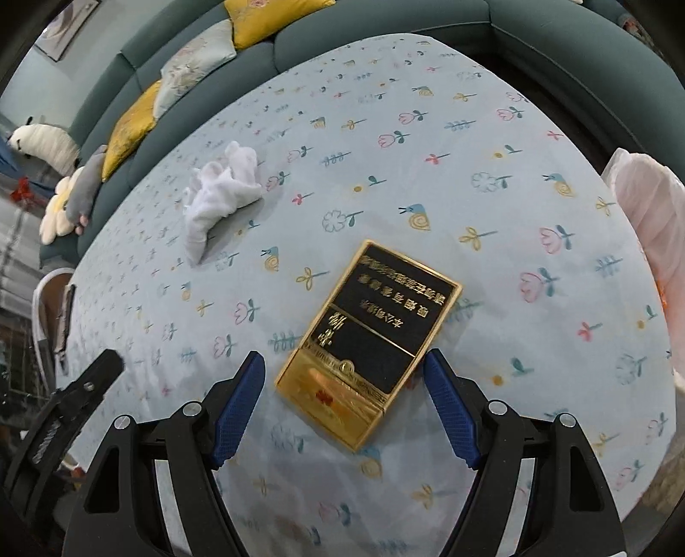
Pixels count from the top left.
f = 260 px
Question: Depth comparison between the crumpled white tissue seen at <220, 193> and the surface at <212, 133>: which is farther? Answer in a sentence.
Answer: Ranking the crumpled white tissue seen at <220, 193> and the surface at <212, 133> by depth, the farther comes out as the surface at <212, 133>.

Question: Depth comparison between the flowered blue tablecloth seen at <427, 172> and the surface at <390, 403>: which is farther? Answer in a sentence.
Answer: Ranking the flowered blue tablecloth seen at <427, 172> and the surface at <390, 403> by depth, the farther comes out as the flowered blue tablecloth seen at <427, 172>.

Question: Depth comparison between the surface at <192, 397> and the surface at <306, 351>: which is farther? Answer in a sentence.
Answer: Ranking the surface at <192, 397> and the surface at <306, 351> by depth, the farther comes out as the surface at <192, 397>.

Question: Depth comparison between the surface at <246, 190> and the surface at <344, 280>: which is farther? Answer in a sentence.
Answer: Ranking the surface at <246, 190> and the surface at <344, 280> by depth, the farther comes out as the surface at <246, 190>.

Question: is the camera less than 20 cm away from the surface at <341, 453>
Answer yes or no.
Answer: yes

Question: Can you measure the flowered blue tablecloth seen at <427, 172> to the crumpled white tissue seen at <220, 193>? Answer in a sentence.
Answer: The estimated distance from the crumpled white tissue seen at <220, 193> to the flowered blue tablecloth seen at <427, 172> is 14.8 cm.

